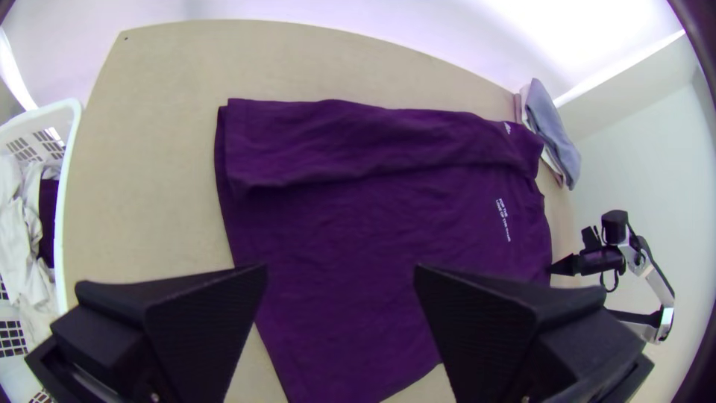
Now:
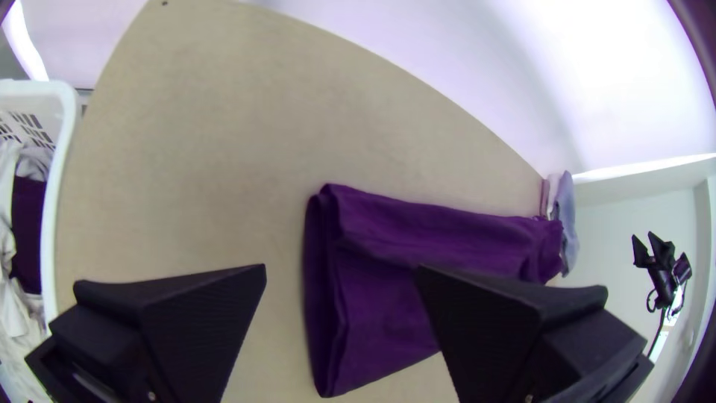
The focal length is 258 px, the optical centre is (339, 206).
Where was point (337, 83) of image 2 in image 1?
[242, 46]
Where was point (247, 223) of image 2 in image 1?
[181, 136]
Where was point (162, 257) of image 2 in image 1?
[129, 167]
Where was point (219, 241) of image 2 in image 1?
[163, 149]
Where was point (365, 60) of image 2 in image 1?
[266, 26]
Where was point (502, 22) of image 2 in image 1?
out of view
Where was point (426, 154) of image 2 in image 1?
[330, 73]
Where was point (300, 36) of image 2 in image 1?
[214, 27]
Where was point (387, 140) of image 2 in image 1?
[287, 69]
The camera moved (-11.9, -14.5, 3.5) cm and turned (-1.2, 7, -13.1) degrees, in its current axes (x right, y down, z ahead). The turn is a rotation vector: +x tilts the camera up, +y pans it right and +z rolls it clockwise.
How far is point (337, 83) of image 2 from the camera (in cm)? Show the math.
In image 1: (242, 46)
Lens distortion: too large to triangulate
Depth by eye: about 25.2 cm
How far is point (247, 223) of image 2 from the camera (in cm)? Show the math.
In image 1: (181, 136)
Lens distortion: too large to triangulate
Depth by eye: about 19.3 cm
